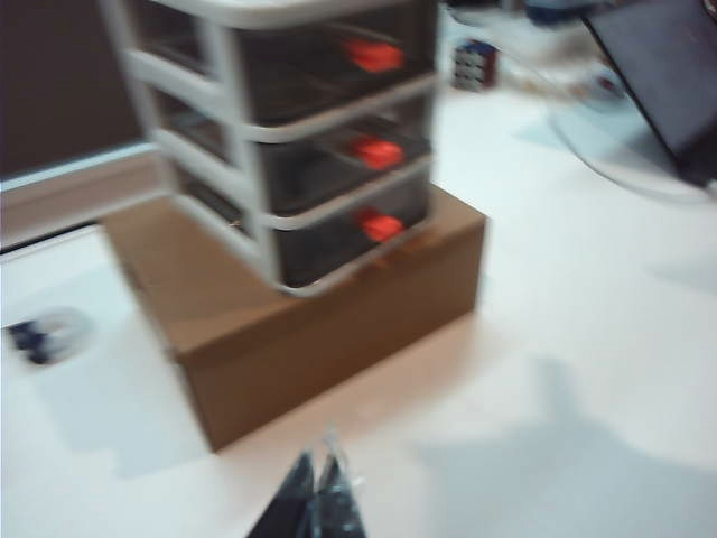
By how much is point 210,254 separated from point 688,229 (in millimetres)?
463

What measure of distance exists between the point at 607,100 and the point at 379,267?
0.62 meters

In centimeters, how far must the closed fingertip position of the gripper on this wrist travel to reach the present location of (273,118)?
19.0

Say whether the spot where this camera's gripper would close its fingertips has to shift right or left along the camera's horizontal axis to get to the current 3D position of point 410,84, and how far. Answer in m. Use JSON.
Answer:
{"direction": "right", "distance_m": 0.033}

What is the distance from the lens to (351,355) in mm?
361

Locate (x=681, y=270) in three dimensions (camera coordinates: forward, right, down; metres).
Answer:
(0.462, 0.283, 0.000)

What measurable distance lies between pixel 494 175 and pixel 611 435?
0.35 meters

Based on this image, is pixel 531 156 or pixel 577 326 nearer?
pixel 577 326

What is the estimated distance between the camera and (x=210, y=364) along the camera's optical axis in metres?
0.29

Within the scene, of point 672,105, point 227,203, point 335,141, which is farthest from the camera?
point 672,105

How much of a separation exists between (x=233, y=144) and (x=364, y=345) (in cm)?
17.1

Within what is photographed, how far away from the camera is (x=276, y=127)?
24.3 cm

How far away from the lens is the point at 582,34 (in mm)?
824

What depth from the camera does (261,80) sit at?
23.4cm

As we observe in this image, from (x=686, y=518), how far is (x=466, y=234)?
0.21 meters

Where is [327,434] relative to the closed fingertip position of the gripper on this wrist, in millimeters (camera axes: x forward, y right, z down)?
(241, -17, 70)

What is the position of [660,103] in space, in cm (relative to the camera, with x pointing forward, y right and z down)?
(58.6, 33.5, -19.1)

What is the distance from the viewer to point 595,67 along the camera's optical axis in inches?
31.01

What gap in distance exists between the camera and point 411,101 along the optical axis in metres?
0.29

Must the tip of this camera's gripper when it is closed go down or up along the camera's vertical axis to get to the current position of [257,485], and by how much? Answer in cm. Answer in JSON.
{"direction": "down", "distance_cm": 9.2}

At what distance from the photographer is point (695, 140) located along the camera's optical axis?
599 mm

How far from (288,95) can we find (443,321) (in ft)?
0.74

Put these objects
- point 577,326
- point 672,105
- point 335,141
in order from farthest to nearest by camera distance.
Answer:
1. point 672,105
2. point 577,326
3. point 335,141

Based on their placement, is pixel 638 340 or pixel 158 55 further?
pixel 638 340

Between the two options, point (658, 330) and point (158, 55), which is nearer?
point (158, 55)

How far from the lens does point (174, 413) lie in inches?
13.80

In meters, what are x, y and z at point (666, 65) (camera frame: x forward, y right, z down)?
(0.615, 0.359, -0.247)
